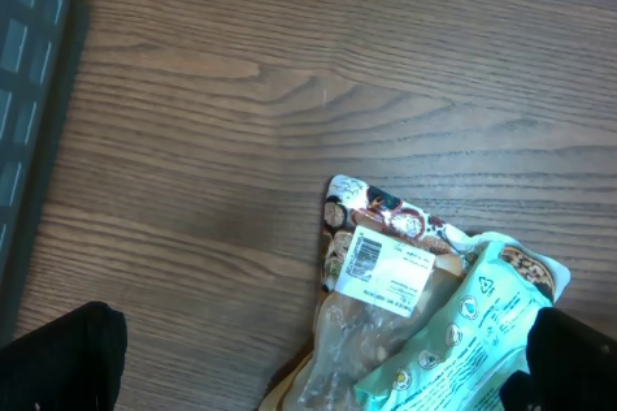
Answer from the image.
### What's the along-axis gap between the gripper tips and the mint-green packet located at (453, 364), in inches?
3.3 in.

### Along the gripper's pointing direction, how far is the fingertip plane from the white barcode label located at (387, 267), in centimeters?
12.3 cm.

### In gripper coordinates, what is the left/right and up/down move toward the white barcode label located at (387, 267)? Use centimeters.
3.8 cm to the right / 7.9 cm down.

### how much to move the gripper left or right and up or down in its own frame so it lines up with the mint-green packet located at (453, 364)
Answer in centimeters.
7.0 cm to the right / 11.2 cm down.

